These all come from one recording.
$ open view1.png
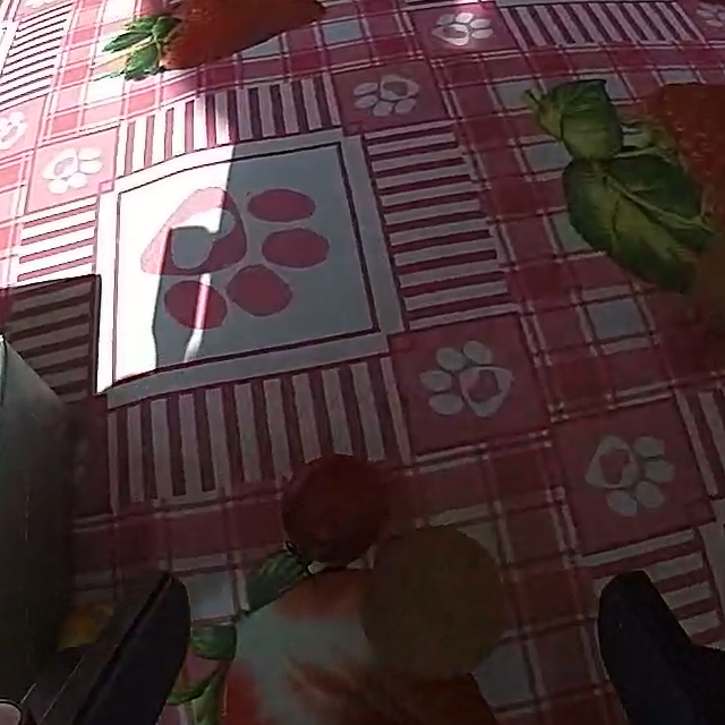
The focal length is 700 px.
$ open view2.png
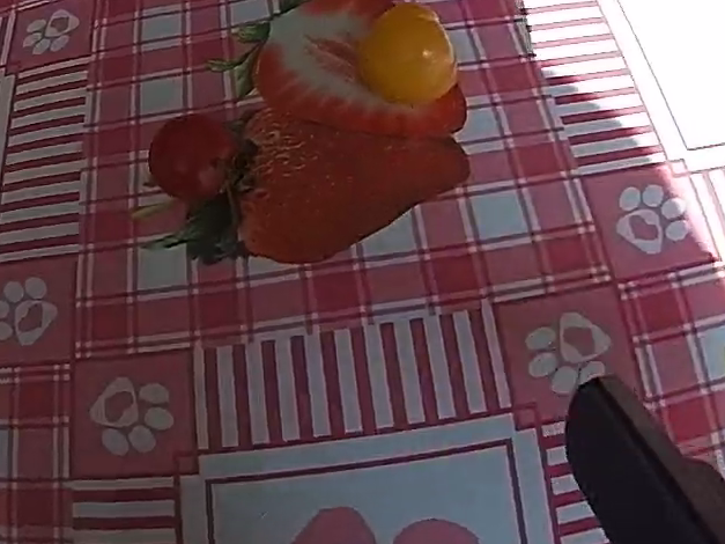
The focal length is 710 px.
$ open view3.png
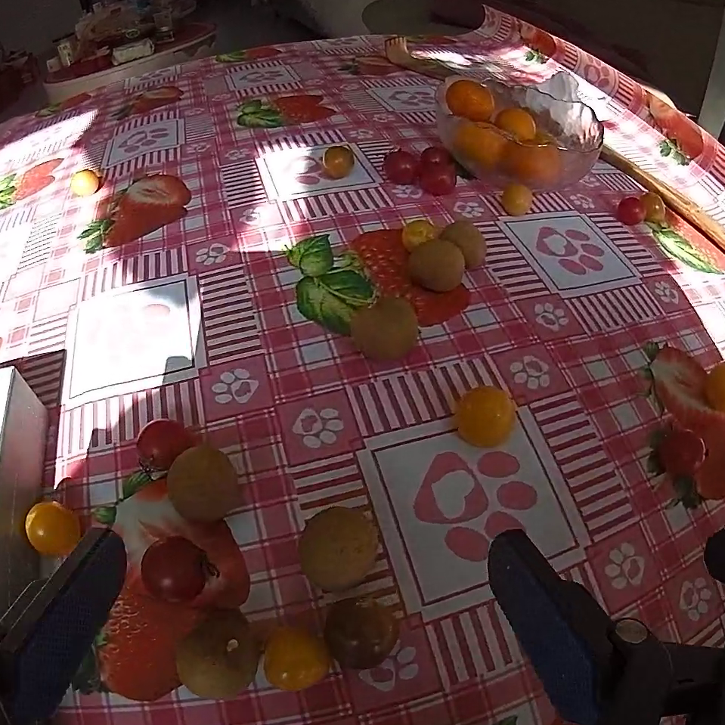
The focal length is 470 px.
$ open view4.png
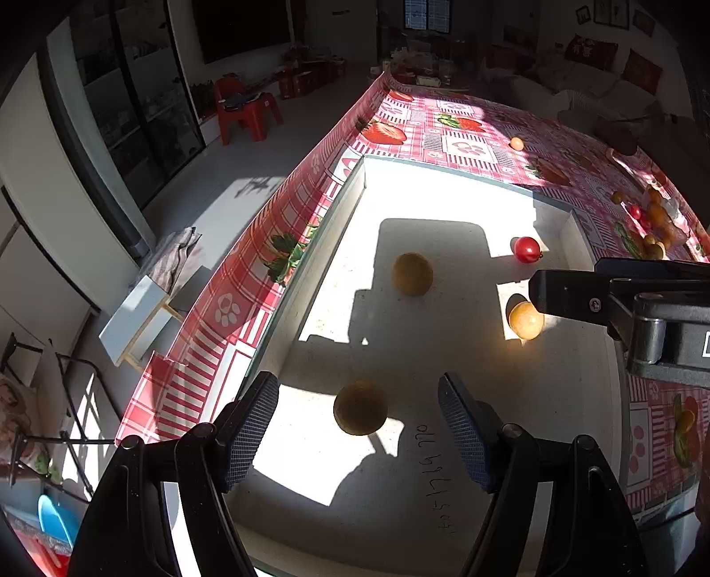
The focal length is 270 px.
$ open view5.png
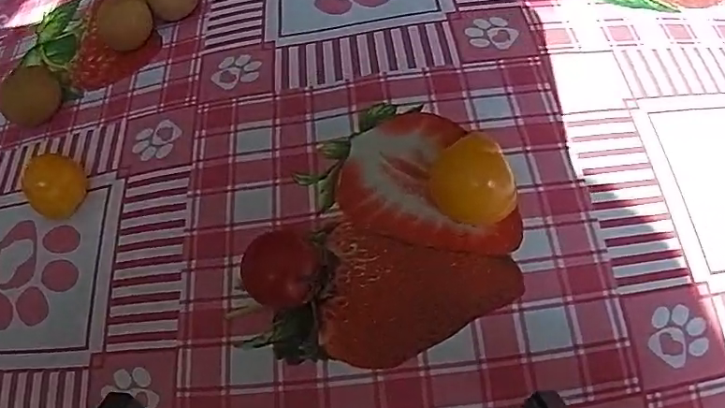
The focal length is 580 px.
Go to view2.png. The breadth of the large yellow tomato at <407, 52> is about 23 mm.
